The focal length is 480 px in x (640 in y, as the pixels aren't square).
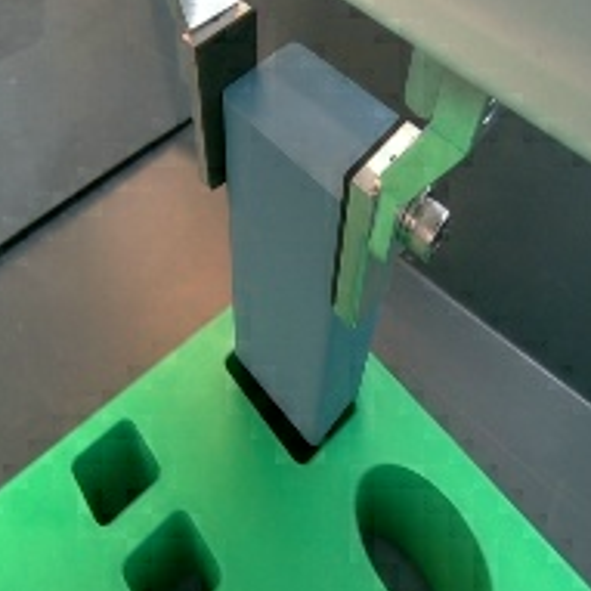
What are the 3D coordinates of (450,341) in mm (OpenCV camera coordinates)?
(92, 21, 294)

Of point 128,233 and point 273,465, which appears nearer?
point 273,465

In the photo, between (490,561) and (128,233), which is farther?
(128,233)

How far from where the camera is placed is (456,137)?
98 mm

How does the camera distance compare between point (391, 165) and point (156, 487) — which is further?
point (156, 487)

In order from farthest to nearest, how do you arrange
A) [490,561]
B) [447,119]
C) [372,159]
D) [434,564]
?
[434,564] → [490,561] → [372,159] → [447,119]

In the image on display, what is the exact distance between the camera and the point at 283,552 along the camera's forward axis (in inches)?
6.73

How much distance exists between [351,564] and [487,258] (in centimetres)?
17.8

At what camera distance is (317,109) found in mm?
133

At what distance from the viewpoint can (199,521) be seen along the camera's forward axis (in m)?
0.174

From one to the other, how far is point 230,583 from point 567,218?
220 millimetres

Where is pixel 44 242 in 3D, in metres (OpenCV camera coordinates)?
(-0.166, -0.026, 0.310)

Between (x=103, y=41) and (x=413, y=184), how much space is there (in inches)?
12.69

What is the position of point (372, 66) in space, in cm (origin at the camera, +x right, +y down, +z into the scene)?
(4.8, -10.7, 30.8)

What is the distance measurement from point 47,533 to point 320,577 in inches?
3.87

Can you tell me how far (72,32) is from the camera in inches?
13.45

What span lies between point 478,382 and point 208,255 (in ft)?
0.573

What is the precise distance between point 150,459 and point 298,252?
100 millimetres

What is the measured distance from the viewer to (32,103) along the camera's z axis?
12.60 inches

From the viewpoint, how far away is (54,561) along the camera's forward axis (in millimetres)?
161

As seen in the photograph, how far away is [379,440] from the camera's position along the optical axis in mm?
198

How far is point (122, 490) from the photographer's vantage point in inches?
8.22

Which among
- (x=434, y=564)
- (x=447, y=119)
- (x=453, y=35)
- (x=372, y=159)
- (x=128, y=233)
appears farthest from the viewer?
(x=128, y=233)
